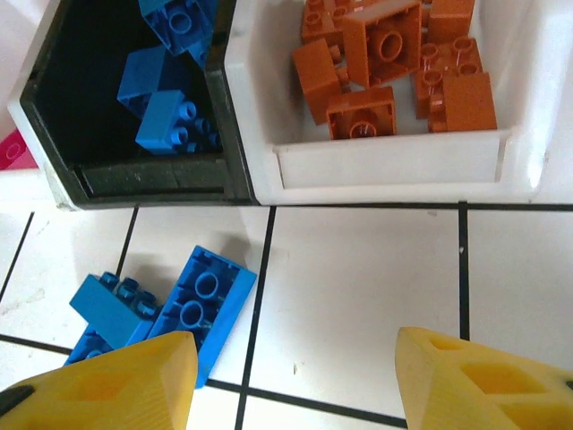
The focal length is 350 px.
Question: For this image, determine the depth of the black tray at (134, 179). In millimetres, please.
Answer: 194 mm

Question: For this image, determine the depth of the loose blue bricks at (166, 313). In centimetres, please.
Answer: 18.2 cm

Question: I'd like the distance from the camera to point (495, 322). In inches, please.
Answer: 6.0 in

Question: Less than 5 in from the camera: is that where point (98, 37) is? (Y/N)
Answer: N

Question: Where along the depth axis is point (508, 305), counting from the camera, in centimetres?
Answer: 15.3 cm

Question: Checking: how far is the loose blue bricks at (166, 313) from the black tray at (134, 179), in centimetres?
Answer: 7.5 cm

